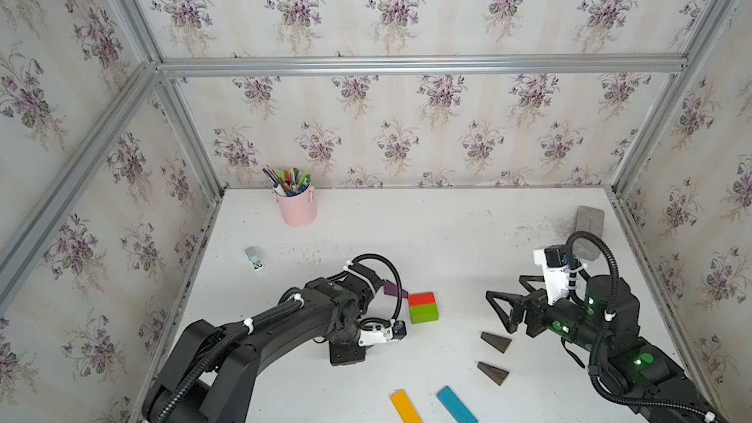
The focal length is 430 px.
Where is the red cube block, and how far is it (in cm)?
(417, 299), 97.1 cm
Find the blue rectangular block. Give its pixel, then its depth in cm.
(461, 416), 82.7 cm
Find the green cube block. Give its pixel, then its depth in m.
(420, 314), 0.954 m
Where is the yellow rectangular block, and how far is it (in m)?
(406, 410), 0.837 m
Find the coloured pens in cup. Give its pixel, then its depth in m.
(291, 183), 1.072 m
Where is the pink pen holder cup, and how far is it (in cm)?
(297, 210), 109.9 cm
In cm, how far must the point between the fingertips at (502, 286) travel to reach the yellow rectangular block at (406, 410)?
31.6
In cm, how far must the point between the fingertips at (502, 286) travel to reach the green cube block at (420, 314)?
25.3
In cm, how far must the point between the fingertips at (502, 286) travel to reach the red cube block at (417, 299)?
26.2
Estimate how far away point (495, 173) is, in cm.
123.9
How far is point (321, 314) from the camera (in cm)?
59.8
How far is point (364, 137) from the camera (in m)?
1.14
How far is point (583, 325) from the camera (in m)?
0.64
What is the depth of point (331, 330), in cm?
64.2
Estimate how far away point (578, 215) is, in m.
1.16
